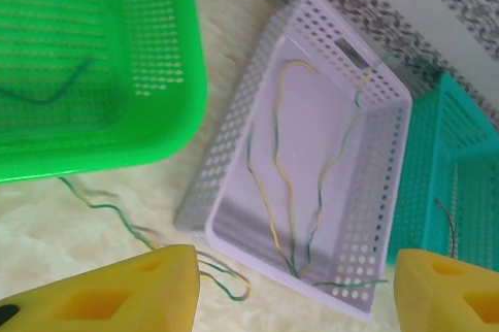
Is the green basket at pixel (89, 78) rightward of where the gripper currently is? No
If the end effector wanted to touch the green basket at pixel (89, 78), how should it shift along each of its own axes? 7.7 inches left, 2.4 inches down and 11.3 inches forward
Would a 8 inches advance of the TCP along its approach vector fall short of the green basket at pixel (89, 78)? Yes
